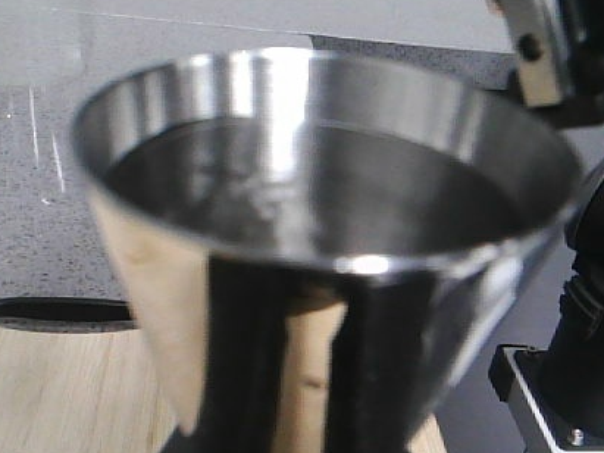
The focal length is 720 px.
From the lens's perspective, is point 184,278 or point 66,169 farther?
point 66,169

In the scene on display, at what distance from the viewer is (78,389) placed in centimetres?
25.3

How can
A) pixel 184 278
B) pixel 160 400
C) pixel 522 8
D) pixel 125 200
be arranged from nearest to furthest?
pixel 184 278 < pixel 125 200 < pixel 522 8 < pixel 160 400

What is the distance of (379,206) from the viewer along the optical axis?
0.299 ft

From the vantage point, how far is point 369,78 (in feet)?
0.296

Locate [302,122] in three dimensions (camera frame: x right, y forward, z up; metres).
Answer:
(0.000, 0.089, 0.013)

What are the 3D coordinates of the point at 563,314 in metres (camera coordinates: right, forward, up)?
(0.149, 0.419, -0.050)

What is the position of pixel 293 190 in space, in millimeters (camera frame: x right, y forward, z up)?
(-1, 88, 4)

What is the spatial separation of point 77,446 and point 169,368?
0.190m

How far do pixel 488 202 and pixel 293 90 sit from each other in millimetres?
29

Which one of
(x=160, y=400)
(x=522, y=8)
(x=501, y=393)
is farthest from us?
(x=501, y=393)

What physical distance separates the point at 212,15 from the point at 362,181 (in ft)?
2.215

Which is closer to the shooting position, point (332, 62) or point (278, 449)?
point (278, 449)

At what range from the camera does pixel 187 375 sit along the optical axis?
6.0 cm

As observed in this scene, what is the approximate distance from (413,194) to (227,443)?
0.041 metres

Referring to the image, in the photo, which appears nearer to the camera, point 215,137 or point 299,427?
point 299,427

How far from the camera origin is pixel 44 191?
399 millimetres

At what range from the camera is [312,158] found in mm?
89

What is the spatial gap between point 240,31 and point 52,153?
1.021 feet

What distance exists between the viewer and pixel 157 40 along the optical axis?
64.2cm

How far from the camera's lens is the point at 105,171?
0.243 ft

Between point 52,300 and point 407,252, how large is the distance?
25.9cm

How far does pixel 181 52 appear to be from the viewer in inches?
24.69
